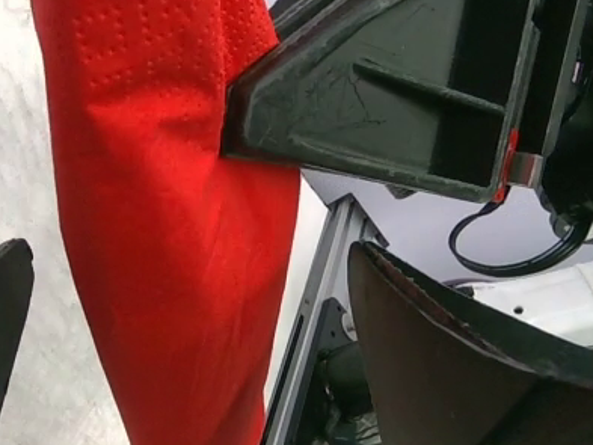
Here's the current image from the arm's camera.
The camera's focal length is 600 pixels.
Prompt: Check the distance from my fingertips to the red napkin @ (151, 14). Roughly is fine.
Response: Close to 8cm.

